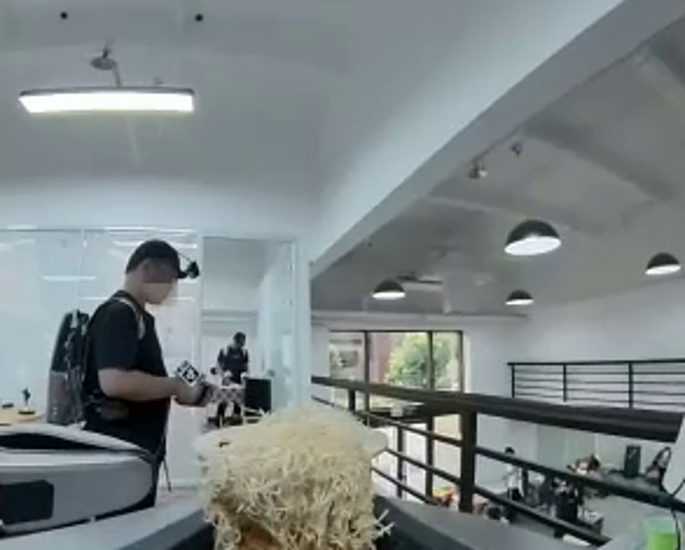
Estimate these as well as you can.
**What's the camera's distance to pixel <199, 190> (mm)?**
3259 mm

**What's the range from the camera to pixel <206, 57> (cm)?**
263.2 cm

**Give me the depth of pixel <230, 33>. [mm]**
2461 mm

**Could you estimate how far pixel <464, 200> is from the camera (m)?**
5.387 m

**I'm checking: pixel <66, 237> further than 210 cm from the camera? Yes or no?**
yes

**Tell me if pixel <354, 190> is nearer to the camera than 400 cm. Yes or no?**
yes

